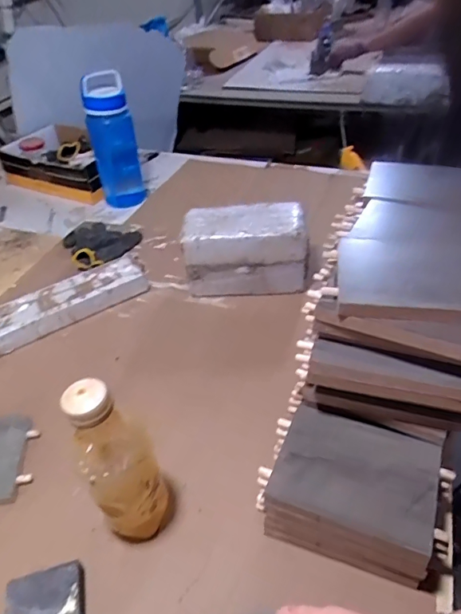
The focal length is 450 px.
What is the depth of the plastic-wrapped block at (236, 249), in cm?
78.6
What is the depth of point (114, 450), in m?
0.413
